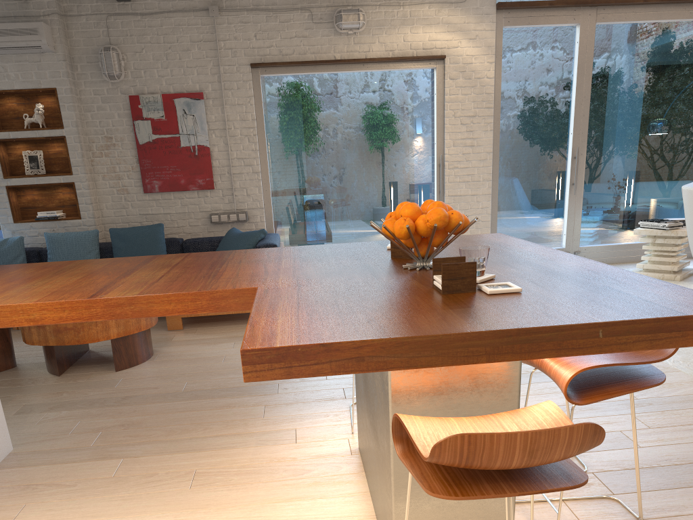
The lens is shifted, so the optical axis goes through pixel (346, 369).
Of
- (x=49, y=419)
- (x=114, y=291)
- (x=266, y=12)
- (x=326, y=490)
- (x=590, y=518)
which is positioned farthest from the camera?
(x=266, y=12)

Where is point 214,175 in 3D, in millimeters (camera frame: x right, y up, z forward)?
(-1410, 2088, 6321)

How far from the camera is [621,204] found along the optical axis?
6929 mm

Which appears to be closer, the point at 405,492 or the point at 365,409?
the point at 405,492

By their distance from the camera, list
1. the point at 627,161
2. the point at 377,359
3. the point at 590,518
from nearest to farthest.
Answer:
the point at 377,359 → the point at 590,518 → the point at 627,161

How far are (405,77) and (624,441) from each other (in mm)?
5000

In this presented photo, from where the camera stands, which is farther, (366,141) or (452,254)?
(366,141)

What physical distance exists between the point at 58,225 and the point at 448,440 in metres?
6.20

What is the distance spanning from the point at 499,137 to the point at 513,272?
5.30 metres

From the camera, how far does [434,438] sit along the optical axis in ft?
4.37

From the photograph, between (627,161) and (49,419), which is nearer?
(49,419)

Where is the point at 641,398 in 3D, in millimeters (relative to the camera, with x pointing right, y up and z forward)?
(1590, -153, 3176)

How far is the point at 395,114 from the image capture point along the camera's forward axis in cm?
639

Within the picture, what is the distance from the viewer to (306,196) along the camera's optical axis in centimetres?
657

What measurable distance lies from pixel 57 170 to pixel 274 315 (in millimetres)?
5831

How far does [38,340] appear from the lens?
12.8 feet

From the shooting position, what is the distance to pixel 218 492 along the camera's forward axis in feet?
8.10

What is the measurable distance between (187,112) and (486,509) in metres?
5.68

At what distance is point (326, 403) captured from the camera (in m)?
3.34

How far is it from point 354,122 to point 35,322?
5.31 meters

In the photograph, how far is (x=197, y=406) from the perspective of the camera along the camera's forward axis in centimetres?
340

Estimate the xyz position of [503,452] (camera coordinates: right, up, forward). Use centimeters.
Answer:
(30, -16, 113)

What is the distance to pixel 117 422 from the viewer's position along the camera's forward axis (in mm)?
3237
